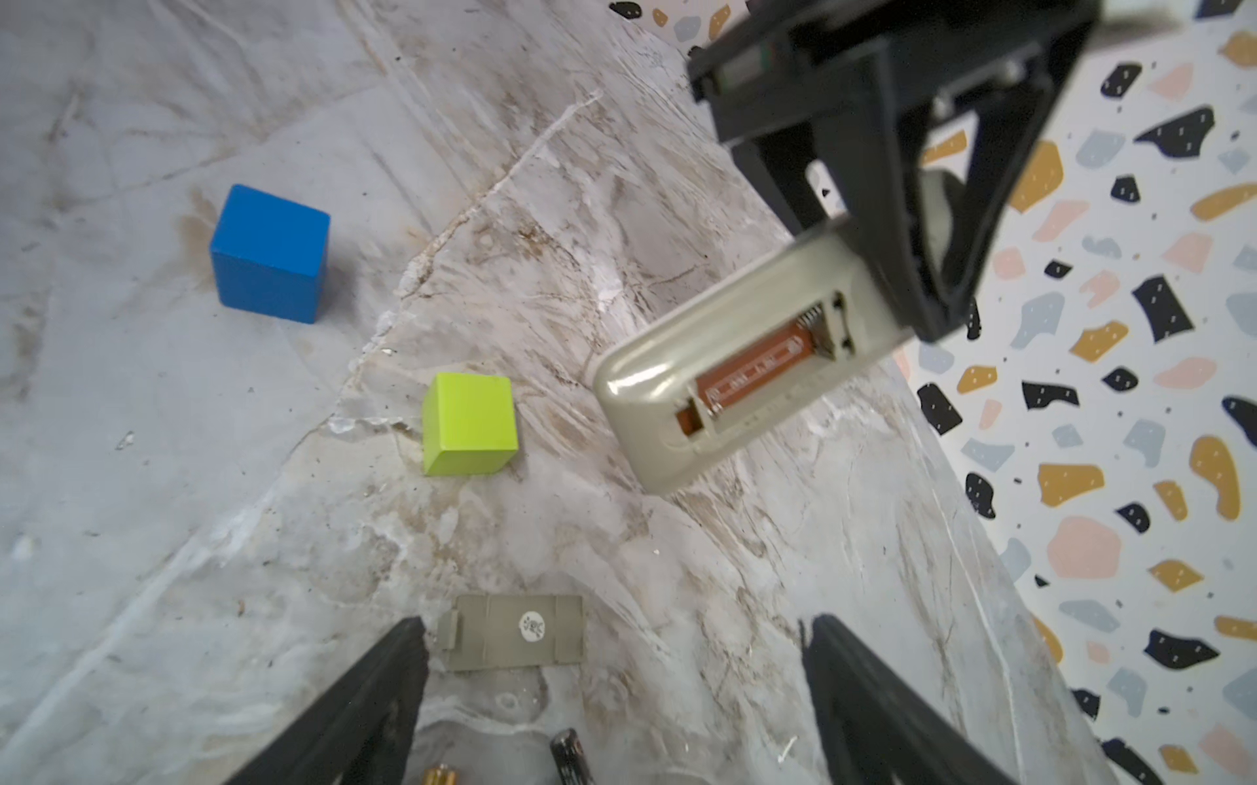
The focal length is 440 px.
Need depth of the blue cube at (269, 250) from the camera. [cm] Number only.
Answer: 15.2
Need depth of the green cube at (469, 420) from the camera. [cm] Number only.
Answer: 16.7
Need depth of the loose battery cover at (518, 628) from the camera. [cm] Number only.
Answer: 17.3
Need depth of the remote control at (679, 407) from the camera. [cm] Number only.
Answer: 12.9
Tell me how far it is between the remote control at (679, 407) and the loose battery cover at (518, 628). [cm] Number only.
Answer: 11.0
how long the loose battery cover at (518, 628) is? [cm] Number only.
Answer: 6.0
